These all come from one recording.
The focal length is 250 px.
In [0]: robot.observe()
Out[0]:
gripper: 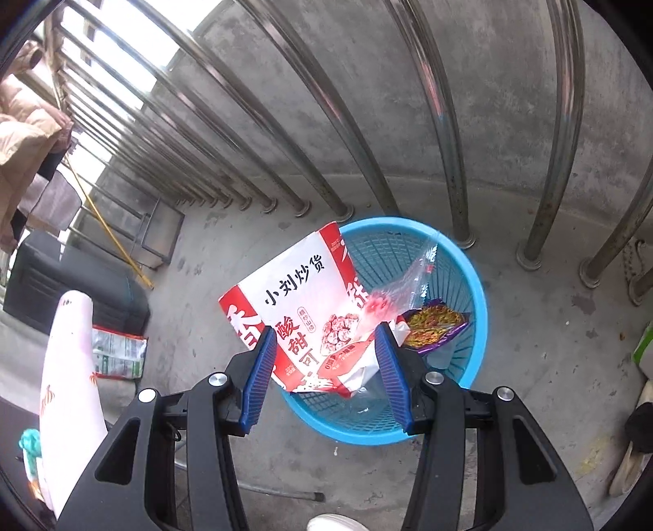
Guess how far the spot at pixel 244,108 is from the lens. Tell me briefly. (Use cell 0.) Roughly 35.3 centimeters.
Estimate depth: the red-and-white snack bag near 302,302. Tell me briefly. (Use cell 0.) About 28.6 centimeters.
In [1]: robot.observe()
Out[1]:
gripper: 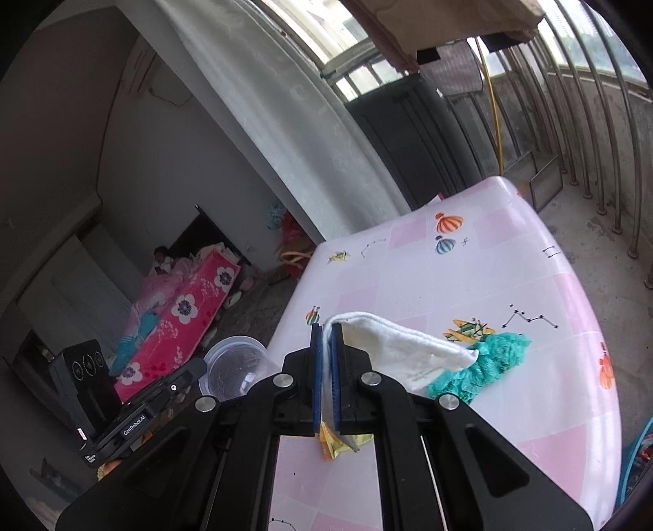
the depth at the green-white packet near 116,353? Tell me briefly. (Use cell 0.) I'd say 79.7 centimeters.
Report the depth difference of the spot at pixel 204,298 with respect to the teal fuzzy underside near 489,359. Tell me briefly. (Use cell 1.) By about 187.2 centimeters.
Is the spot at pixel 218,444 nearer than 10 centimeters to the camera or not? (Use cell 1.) Yes.
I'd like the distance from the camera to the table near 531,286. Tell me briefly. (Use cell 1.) About 25.2 centimeters.
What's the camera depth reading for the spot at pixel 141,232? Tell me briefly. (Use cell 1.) Roughly 270.2 centimeters.
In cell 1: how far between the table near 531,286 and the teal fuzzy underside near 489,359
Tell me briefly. Roughly 14.5 centimeters.
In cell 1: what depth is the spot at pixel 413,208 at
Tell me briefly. It's about 103.8 centimeters away.
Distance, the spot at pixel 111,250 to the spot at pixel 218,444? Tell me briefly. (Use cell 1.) My estimate is 449.9 centimeters.
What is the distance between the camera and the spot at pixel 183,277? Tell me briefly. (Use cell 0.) Estimated at 95.7 centimeters.
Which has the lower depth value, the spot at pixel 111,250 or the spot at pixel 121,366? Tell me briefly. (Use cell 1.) The spot at pixel 121,366 is in front.
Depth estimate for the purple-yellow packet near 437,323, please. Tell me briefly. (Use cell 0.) Its depth is about 25.2 centimeters.
